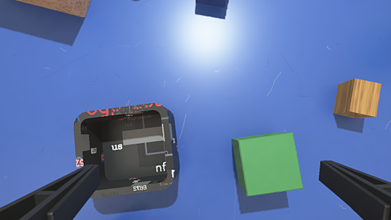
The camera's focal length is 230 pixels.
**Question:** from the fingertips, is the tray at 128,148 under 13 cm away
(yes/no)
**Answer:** No

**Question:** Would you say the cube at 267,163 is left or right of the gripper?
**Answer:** Right

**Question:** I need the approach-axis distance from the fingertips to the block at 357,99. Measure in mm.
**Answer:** About 132 mm

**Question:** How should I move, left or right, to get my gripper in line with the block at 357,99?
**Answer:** Right

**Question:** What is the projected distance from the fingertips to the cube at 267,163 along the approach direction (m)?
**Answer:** About 0.100 m

